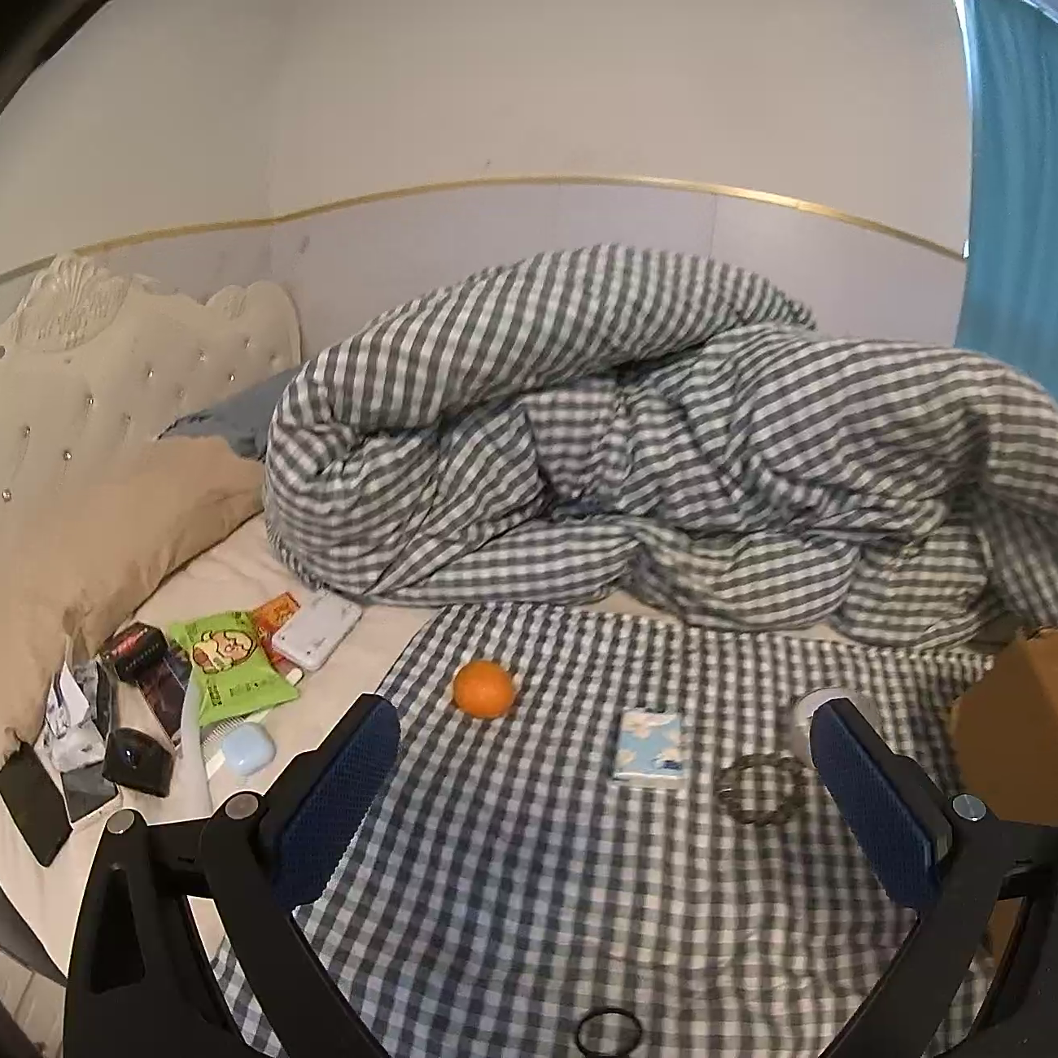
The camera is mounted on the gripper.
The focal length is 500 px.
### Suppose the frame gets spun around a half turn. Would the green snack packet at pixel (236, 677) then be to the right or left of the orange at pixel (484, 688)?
right

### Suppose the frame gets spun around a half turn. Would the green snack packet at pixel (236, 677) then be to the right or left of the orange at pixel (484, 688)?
right

